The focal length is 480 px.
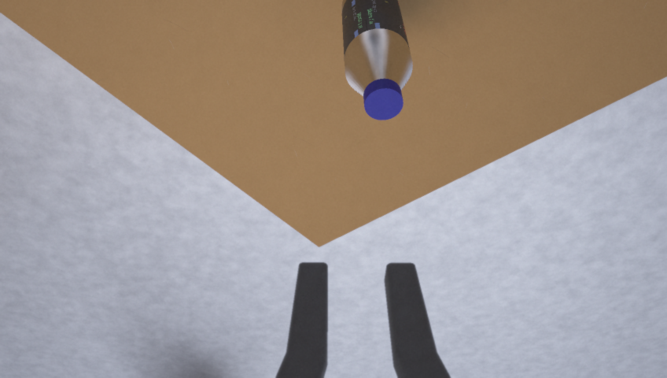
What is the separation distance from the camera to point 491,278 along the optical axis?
2.094 metres

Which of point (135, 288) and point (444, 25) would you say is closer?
point (444, 25)

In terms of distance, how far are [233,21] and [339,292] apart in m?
1.800

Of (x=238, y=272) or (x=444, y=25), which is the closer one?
(x=444, y=25)

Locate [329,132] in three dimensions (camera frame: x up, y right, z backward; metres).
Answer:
(0.070, -0.005, -0.593)

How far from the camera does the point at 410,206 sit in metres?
1.742

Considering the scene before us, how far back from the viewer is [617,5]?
0.479 m

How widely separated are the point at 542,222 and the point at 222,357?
1814 mm

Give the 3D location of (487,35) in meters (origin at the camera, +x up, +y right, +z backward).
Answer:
(0.162, 0.162, -0.500)

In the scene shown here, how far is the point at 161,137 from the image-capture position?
58.61 inches

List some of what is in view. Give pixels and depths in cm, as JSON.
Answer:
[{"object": "bottle", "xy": [376, 54], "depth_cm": 37.5}]

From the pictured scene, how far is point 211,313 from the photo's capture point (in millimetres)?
2286

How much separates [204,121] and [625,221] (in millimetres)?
1793

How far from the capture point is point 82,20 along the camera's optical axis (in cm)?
48.3

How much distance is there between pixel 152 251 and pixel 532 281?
1635 millimetres

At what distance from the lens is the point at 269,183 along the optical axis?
656mm

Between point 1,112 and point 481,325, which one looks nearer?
point 1,112

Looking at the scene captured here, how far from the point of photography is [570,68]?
531mm
